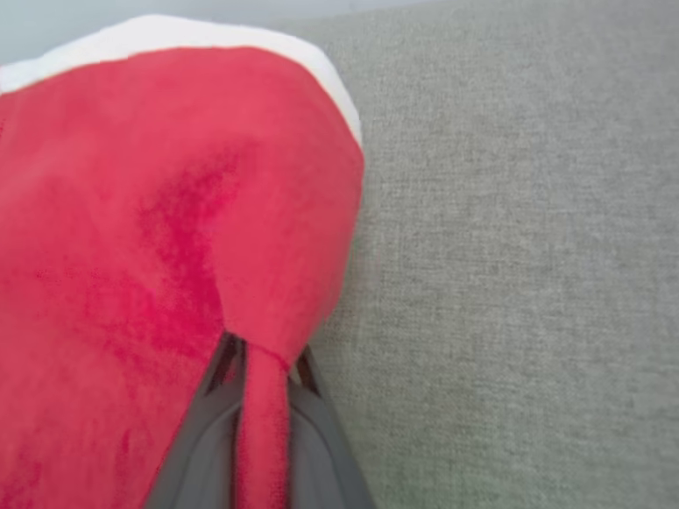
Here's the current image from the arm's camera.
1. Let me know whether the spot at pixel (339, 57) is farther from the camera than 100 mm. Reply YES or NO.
YES.
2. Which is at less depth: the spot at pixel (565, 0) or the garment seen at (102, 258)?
The garment seen at (102, 258).
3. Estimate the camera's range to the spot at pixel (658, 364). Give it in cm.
11.8 cm.
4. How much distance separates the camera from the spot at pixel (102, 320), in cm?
12.1 cm.
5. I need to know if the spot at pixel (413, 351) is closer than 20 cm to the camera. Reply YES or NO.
YES.
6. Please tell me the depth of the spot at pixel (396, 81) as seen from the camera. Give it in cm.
18.8 cm.
